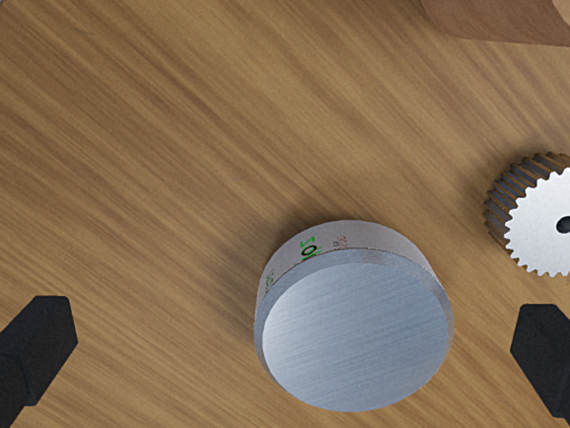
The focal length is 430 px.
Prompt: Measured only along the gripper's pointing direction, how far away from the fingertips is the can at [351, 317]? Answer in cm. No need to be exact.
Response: I'd say 7 centimetres.

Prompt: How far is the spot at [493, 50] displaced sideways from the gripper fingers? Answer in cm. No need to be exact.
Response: 8 centimetres right, more or less.

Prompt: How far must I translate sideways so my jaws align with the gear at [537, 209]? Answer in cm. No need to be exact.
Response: For the gear at [537, 209]: 10 centimetres right.

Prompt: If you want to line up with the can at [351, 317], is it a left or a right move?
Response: Confirmed: right.

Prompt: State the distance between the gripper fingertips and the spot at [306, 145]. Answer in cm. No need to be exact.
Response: roughly 10 centimetres

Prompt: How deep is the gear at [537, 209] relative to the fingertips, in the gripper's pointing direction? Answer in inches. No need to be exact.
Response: Approx. 3 inches.

